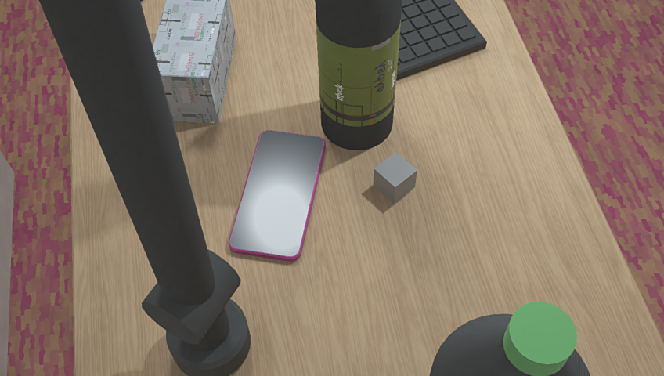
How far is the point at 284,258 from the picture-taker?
28.00 inches

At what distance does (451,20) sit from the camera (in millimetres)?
861

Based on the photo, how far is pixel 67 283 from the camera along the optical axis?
4.812 feet

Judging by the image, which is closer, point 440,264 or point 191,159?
point 440,264

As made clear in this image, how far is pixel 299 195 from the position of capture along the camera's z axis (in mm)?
746

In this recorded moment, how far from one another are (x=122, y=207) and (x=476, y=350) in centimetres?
46.7

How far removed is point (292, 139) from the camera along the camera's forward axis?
2.574ft

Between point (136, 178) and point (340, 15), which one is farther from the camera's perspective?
point (340, 15)

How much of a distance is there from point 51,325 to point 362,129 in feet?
3.012

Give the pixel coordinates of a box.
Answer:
[195, 57]

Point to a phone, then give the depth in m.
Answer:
(278, 196), 0.746 m

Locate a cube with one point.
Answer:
(395, 177)

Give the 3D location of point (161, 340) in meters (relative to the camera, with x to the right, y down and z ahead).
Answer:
(-0.151, 0.135, 0.675)

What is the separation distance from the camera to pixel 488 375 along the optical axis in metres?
0.369

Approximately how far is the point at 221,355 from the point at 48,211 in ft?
3.454

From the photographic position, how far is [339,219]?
0.740m

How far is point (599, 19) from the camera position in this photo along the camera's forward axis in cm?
182.7

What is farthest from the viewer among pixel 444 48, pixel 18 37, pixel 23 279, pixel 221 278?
pixel 18 37

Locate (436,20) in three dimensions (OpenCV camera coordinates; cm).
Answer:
(11.8, -18.9, 86.2)

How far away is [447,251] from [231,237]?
0.204 meters
